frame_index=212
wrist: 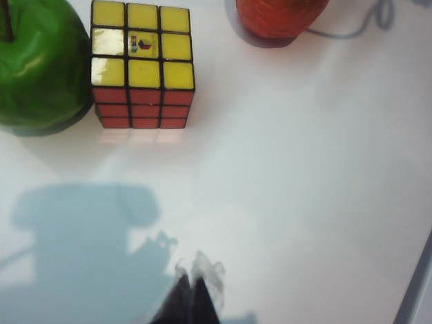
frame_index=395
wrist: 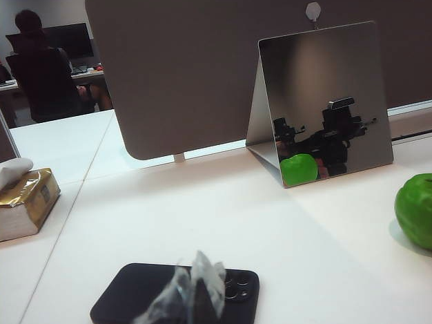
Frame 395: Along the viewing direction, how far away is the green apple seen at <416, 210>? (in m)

0.312 metres.

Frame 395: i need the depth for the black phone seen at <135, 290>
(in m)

0.332 metres.

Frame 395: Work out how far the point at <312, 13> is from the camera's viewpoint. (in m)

0.612 metres.

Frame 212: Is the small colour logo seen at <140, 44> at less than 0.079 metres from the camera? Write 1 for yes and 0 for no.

0

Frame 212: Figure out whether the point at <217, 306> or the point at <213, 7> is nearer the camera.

The point at <217, 306>.

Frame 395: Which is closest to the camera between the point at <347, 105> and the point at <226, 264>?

The point at <226, 264>.

